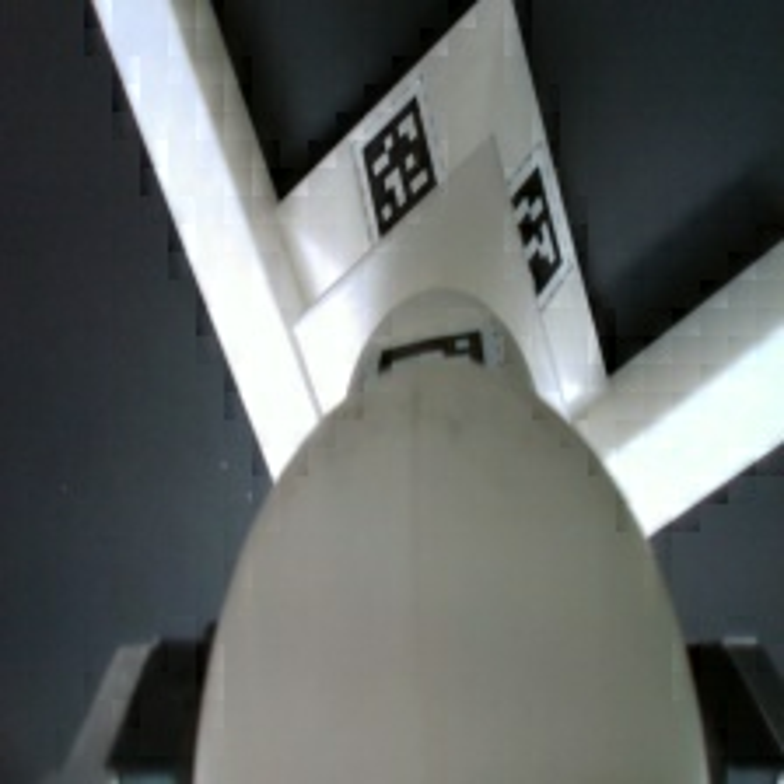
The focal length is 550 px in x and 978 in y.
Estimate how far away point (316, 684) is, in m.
0.061
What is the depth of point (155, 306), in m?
0.208
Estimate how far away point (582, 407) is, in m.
0.186
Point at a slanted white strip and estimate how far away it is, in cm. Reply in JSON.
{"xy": [173, 61], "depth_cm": 16.0}
